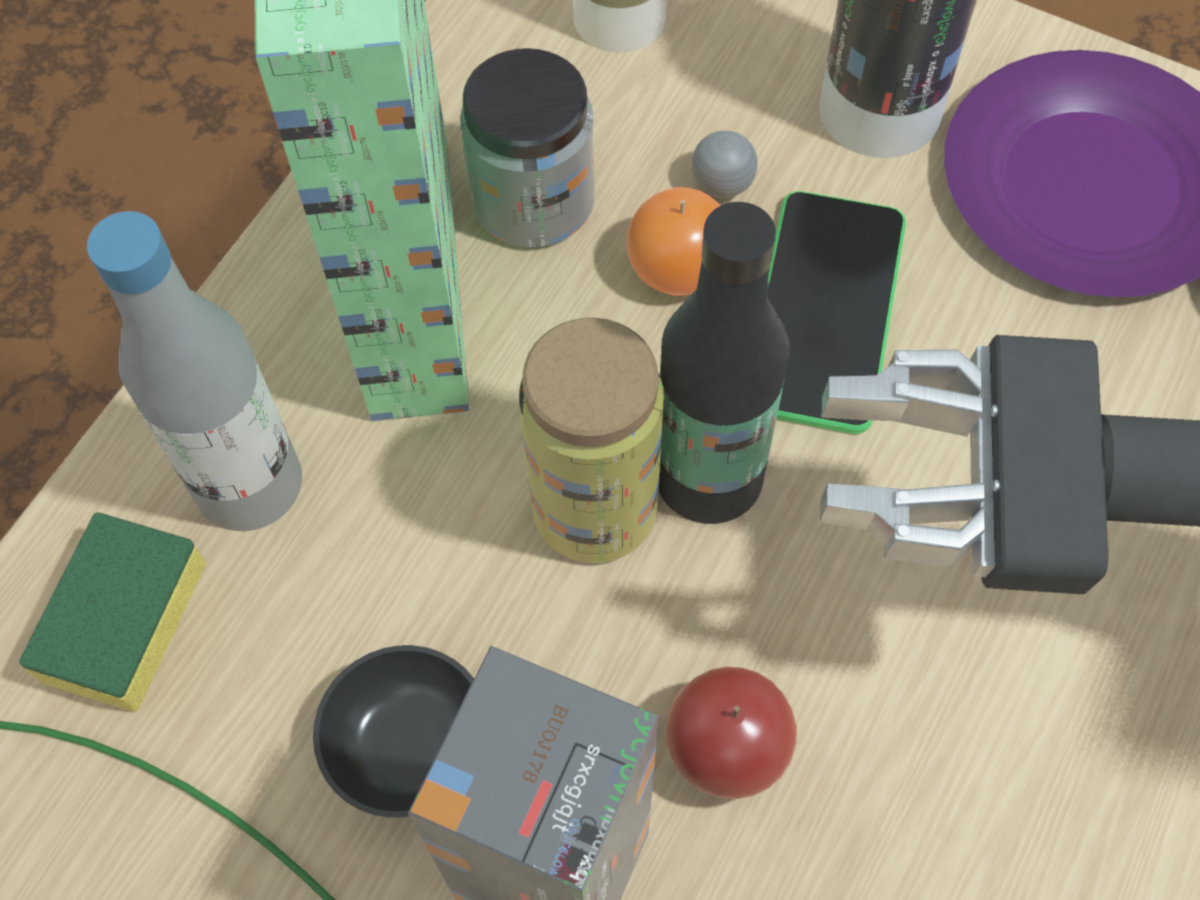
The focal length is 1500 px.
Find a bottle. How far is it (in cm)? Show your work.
Location: (722, 373)
Edges: (660, 361), (786, 363)
Size in pixels = sqrt((786 - 660)^2 + (363 - 361)^2) = 126 px
Physical size: about 5.8 cm
Depth = focal length * physical size / size in pixels = 1500 * 5.8 / 126 = 69.0 cm
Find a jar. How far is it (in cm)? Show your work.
Location: (592, 438)
Edges: (524, 440), (660, 440)
Size in pixels = 660 - 524 = 136 px
Physical size: about 6.4 cm
Depth = focal length * physical size / size in pixels = 1500 * 6.4 / 136 = 70.6 cm
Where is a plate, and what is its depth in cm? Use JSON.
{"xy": [1082, 171], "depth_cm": 90.7}
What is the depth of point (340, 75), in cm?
58.6
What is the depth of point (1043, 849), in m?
0.73
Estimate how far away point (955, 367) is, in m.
0.65
